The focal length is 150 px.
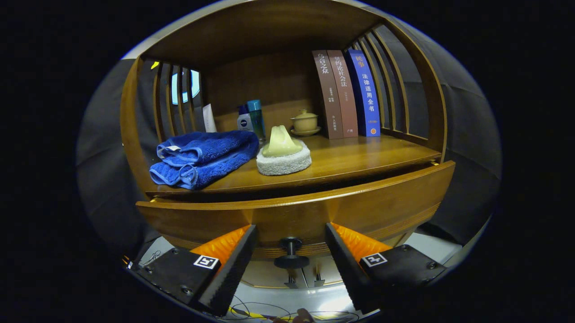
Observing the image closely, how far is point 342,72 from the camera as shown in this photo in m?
0.252

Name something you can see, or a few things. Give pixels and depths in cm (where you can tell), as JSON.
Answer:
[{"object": "stiff wooden drawer", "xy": [359, 206], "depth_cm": 11.9}, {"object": "small dark round knob", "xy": [291, 255]}]

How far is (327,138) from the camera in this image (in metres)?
0.336

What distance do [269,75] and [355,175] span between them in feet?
1.493

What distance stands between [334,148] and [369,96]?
0.575 feet

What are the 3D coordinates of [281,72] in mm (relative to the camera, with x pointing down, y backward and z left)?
(-363, -387, 29)

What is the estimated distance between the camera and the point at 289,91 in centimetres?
41.7

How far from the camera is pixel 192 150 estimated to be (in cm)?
18.8

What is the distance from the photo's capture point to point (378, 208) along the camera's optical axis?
0.393 feet

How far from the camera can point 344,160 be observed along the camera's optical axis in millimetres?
187

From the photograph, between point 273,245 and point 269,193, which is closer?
point 273,245

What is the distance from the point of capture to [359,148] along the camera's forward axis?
22.9 cm

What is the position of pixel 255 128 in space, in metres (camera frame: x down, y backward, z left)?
(-0.129, -0.397, 0.101)

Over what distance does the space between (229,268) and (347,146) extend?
264mm

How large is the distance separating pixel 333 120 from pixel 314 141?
7.0 centimetres

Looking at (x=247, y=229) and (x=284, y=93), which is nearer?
(x=247, y=229)

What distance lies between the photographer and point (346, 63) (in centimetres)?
24.7

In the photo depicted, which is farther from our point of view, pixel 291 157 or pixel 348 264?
pixel 291 157
